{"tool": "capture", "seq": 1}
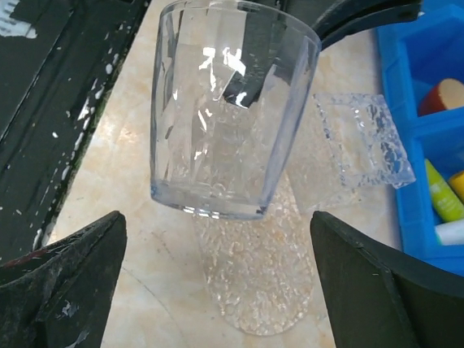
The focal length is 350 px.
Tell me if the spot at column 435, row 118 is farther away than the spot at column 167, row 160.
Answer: Yes
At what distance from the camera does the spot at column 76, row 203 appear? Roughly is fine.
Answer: 31 centimeters
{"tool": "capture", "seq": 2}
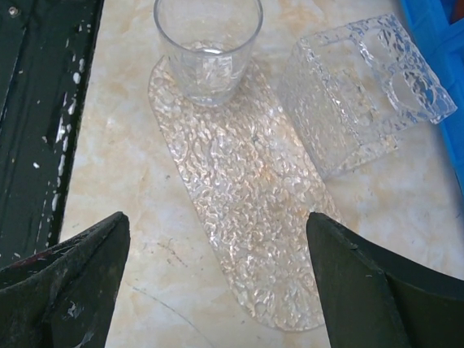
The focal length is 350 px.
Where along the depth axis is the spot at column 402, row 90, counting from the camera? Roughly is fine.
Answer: 28 centimeters
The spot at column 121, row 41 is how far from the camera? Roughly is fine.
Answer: 36 centimeters
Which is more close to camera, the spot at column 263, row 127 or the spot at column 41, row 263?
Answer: The spot at column 41, row 263
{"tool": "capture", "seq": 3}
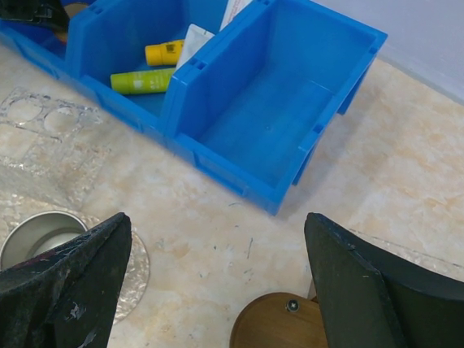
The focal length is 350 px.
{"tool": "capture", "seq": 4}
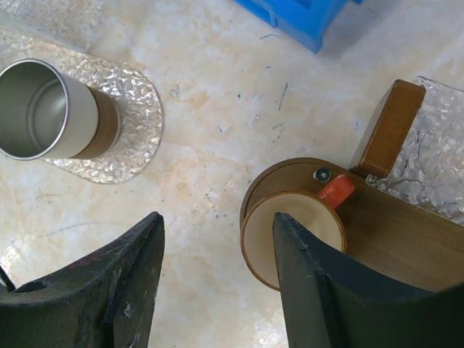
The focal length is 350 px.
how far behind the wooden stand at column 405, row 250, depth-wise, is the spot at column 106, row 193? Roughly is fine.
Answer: 9 centimeters
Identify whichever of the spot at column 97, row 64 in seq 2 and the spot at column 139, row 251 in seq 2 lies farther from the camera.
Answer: The spot at column 97, row 64 in seq 2
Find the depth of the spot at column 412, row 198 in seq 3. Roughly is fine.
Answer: 44 centimeters
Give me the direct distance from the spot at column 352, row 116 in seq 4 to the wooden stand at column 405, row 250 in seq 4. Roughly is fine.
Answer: 11 centimeters
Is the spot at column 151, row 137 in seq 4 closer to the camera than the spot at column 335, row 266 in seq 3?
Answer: No
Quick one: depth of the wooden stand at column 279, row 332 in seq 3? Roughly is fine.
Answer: 33 centimeters
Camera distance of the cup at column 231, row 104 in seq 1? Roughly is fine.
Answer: 15 centimeters
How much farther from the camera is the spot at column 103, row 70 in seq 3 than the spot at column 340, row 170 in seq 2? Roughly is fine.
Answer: 13 centimeters
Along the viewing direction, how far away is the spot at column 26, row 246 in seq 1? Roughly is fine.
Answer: 29 centimeters
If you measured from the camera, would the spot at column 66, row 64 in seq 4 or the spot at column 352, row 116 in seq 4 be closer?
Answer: The spot at column 352, row 116 in seq 4
